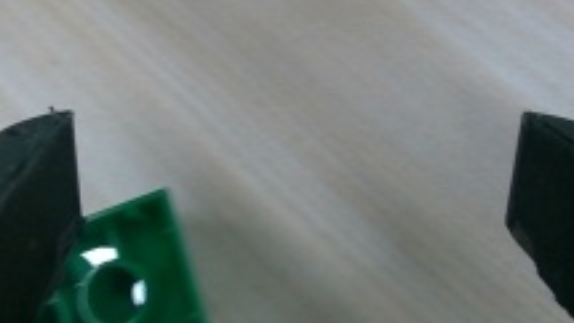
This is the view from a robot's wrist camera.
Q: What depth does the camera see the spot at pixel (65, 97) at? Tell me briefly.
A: That's 14.1 centimeters.
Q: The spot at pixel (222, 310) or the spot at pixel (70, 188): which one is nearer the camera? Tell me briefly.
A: the spot at pixel (70, 188)
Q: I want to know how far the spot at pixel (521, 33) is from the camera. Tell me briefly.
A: About 13.8 centimeters from the camera.
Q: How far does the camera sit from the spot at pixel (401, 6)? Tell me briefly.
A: Close to 14.0 centimeters.
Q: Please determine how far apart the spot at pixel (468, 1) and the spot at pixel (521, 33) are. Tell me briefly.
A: About 1.4 centimeters, straight-line.
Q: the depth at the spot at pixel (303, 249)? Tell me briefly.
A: 13.2 centimeters.
